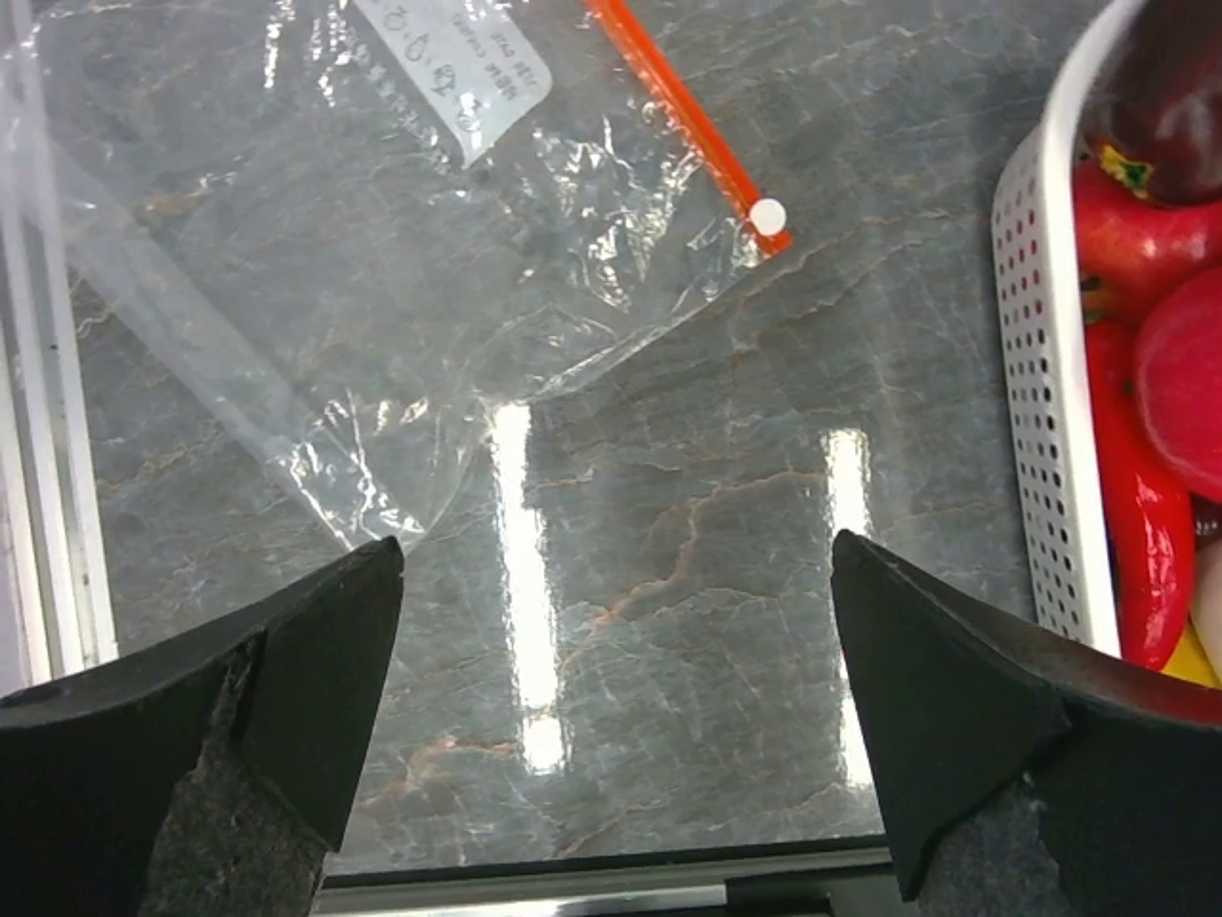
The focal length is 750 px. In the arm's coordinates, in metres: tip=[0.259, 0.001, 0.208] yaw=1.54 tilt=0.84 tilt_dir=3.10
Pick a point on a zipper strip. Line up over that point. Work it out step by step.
Zipper strip: at (642, 56)
Going straight down, the gripper lands at: (613, 483)
Offset right in the image ~ 0.013 m
Offset up in the image ~ 0.190 m
Image right, in the arm's axes = (cos(yaw), sin(yaw)) = (cos(1.54), sin(1.54)) = (0.031, 1.000)
Image up, in the arm's axes = (-sin(yaw), cos(yaw)) = (-1.000, 0.031)
Move = offset right * image right + offset up * image up = 0.013 * (0.031, 1.000) + 0.190 * (-1.000, 0.031) = (-0.190, 0.019) m
Target = tip + move = (0.259, 0.001) + (-0.190, 0.019) = (0.069, 0.020) m
Distance to move = sqrt((-0.190)**2 + 0.019**2) = 0.191 m
Already lined up (within 0.02 m)? 0.191 >= 0.02, so no
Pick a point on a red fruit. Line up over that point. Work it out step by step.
Red fruit: at (1180, 333)
Going straight down, the gripper lands at: (613, 483)
Offset right in the image ~ 0.176 m
Offset up in the image ~ 0.054 m
Image right, in the arm's axes = (cos(yaw), sin(yaw)) = (cos(1.54), sin(1.54)) = (0.031, 1.000)
Image up, in the arm's axes = (-sin(yaw), cos(yaw)) = (-1.000, 0.031)
Move = offset right * image right + offset up * image up = 0.176 * (0.031, 1.000) + 0.054 * (-1.000, 0.031) = (-0.049, 0.178) m
Target = tip + move = (0.259, 0.001) + (-0.049, 0.178) = (0.210, 0.179) m
Distance to move = sqrt((-0.049)**2 + 0.178**2) = 0.185 m
Already lined up (within 0.02 m)? 0.185 >= 0.02, so no
